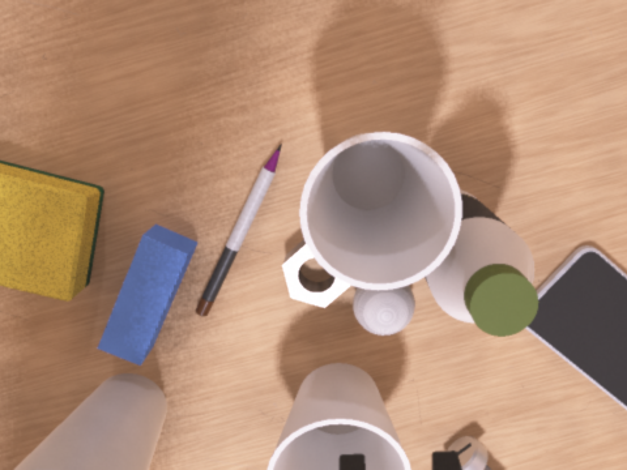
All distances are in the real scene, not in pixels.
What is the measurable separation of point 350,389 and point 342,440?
0.070 metres

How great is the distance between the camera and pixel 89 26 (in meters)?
0.337

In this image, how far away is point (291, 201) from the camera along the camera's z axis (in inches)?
14.20

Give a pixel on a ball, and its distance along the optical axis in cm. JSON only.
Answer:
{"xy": [384, 310], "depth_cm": 33.7}

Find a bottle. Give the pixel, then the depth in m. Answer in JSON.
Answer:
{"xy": [486, 274], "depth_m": 0.239}

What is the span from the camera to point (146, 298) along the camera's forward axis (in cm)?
35.4

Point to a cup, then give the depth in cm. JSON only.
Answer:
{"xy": [380, 210], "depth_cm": 35.1}

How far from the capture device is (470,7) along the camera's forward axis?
324 mm

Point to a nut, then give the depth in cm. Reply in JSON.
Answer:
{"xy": [308, 286], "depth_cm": 36.4}

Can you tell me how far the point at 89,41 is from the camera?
339mm

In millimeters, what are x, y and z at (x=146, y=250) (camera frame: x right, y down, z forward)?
(-100, 9, 346)

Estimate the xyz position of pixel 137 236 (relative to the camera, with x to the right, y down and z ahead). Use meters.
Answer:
(-0.114, 0.001, 0.371)

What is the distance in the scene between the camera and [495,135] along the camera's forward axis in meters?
0.344

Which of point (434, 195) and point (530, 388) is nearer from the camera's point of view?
point (434, 195)

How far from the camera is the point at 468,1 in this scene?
323mm

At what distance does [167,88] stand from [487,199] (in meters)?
0.211

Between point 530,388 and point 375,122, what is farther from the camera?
point 530,388

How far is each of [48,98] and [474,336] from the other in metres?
0.313

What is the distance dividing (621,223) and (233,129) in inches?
10.19

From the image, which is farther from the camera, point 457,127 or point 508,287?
point 457,127

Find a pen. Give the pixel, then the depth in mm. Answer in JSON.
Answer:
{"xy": [238, 234], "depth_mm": 359}

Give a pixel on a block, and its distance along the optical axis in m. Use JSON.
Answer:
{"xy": [146, 294], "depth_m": 0.354}

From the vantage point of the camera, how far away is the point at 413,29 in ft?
1.079
